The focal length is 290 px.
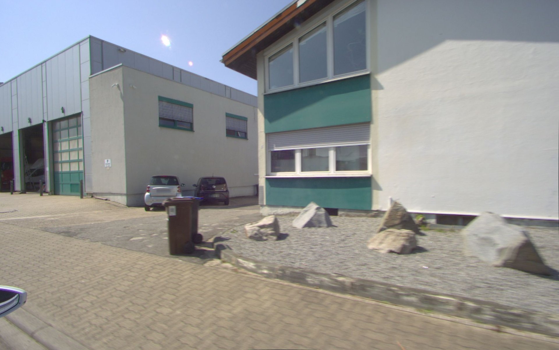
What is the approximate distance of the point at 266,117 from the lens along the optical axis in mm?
9695

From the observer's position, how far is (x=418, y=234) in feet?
17.6

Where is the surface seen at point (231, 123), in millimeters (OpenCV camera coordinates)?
(-3562, -3989, 20843)

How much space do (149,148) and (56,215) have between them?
5.49 meters

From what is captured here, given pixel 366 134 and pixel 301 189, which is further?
pixel 301 189

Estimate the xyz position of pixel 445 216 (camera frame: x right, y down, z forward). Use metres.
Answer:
(4.09, 0.86, 7.07)

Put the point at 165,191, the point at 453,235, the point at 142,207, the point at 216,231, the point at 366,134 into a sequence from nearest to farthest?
the point at 453,235 → the point at 216,231 → the point at 366,134 → the point at 165,191 → the point at 142,207

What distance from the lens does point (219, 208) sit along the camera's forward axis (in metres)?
13.6

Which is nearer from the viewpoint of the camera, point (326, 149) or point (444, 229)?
point (444, 229)

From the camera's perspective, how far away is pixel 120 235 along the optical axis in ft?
22.2

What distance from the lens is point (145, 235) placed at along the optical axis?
22.0ft

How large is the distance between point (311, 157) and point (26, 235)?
25.9ft

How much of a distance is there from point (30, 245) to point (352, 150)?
8201mm

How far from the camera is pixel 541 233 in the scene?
227 inches

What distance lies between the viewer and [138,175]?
48.3 ft

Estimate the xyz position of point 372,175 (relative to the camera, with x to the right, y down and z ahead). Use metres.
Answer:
(2.56, -0.13, 7.88)

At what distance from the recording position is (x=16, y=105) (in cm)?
2226

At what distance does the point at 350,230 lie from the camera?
628 cm

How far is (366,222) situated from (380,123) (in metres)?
2.62

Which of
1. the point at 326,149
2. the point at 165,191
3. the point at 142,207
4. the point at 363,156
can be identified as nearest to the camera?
the point at 363,156

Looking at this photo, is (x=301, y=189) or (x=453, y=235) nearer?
(x=453, y=235)

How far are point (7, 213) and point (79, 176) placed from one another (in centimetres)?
659

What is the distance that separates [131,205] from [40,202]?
5.06 meters
